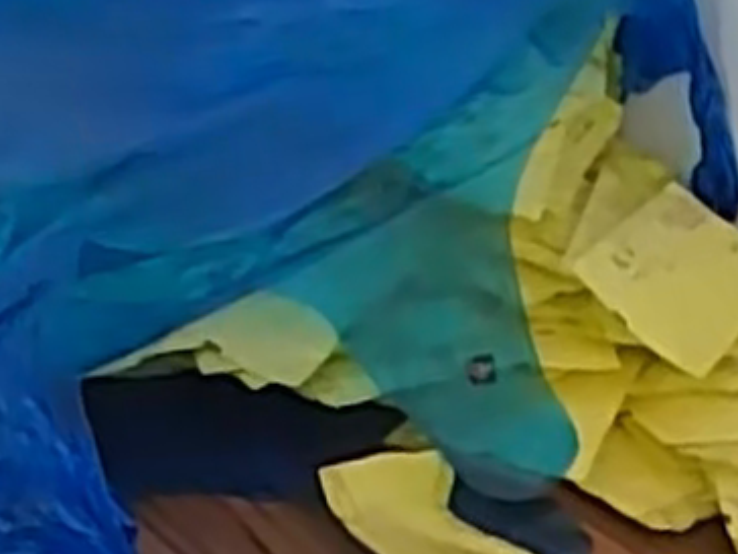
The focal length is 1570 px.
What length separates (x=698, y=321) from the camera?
2.736 ft

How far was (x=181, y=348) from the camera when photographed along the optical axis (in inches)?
29.64

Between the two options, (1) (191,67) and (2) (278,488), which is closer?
(2) (278,488)

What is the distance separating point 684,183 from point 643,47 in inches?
3.32

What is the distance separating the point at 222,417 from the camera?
2.498 ft

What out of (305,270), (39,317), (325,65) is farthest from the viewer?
(325,65)

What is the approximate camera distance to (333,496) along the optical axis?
703 mm

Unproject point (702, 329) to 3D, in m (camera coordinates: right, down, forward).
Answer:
(0.173, 0.028, 0.834)

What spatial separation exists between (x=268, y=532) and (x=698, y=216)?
329mm

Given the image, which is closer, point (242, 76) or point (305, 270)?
point (305, 270)

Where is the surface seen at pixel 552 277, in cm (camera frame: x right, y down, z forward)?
(9.6, 0.0, 84.4)

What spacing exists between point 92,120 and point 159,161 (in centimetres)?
5.3

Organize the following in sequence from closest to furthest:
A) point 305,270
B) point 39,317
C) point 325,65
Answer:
point 39,317
point 305,270
point 325,65

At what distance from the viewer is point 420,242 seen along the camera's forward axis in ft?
2.63

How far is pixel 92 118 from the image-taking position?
797 millimetres

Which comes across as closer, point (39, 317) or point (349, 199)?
point (39, 317)

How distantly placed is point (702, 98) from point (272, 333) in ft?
1.09

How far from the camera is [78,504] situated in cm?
61.0

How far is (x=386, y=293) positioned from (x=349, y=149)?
74 millimetres

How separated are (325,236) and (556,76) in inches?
6.35

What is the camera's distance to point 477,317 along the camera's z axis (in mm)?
817

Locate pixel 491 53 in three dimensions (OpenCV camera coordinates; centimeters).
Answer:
(6.3, -11.7, 83.3)

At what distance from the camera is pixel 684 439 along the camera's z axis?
0.81 metres
